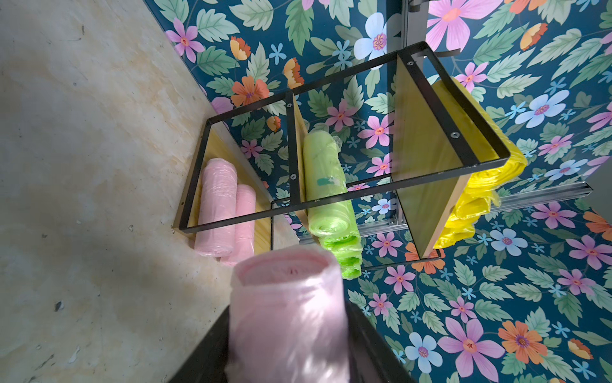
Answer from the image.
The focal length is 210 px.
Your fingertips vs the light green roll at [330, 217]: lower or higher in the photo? In the photo, the fingertips appear lower than the light green roll at [330, 217].
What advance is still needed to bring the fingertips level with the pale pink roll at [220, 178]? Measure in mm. 238 mm from the fingertips.
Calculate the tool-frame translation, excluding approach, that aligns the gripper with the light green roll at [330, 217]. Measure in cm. It's 3.9 cm right and 4.5 cm down in the gripper's frame.
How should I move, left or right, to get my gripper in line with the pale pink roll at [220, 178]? left
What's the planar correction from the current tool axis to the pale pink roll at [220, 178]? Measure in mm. The in-plane displacement from the gripper axis to the pale pink roll at [220, 178] amounts to 115 mm left and 41 mm down.
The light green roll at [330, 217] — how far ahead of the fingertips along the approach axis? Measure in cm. About 14.3 cm.
